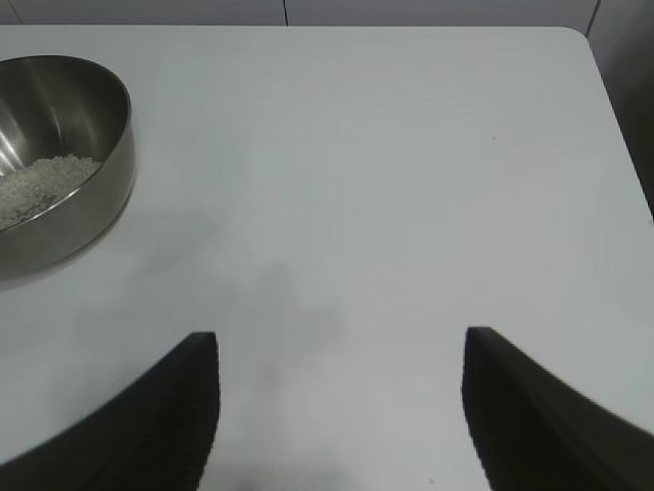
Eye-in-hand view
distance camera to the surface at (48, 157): 48.4 cm
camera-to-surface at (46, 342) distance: 36.9 cm
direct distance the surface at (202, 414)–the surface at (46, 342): 31.5 cm
